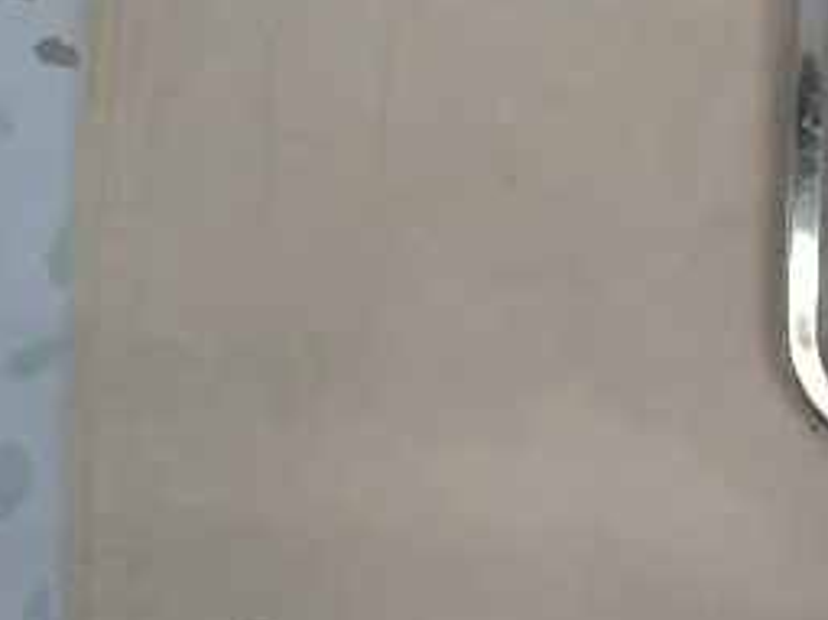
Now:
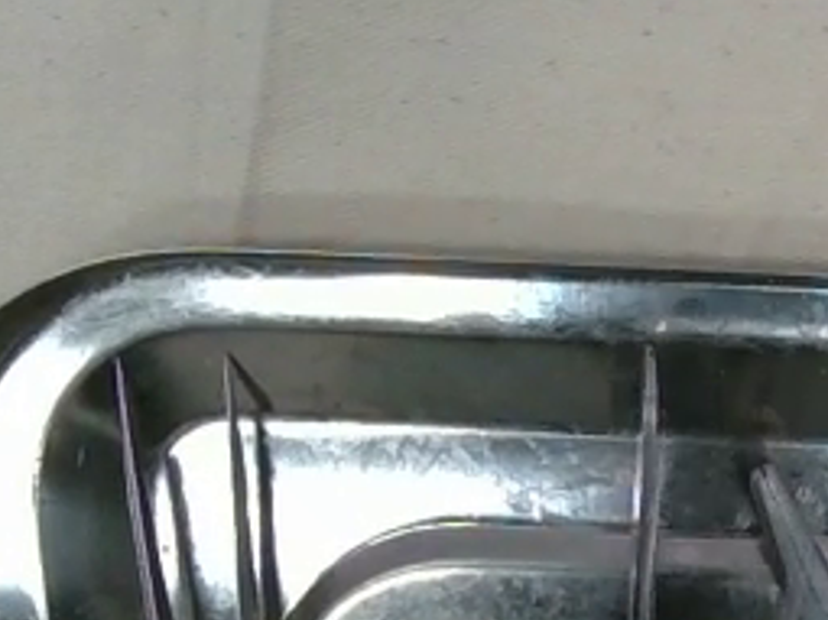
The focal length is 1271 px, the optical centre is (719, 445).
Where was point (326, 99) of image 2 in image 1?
out of view
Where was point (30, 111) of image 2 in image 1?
out of view
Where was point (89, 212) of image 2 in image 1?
out of view
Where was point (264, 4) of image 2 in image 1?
out of view
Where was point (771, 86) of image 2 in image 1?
out of view
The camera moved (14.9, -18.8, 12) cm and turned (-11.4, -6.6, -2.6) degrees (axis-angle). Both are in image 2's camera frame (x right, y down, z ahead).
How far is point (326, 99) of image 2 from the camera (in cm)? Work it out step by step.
Same point in image 1: out of view, so can't triangulate
Estimated depth: about 14.2 cm
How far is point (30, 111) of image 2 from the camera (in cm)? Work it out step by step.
Same point in image 1: out of view, so can't triangulate
Estimated depth: about 14.2 cm
